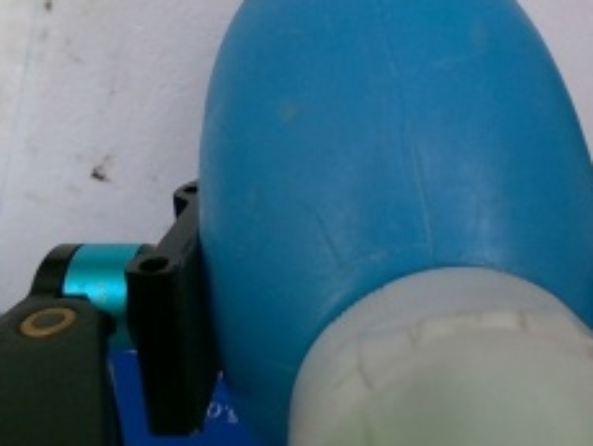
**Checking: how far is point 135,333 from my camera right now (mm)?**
84

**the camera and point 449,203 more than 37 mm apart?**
Yes.

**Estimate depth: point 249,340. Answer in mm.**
80

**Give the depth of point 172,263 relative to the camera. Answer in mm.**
82

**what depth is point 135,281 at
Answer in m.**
0.081

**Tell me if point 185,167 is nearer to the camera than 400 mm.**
Yes.

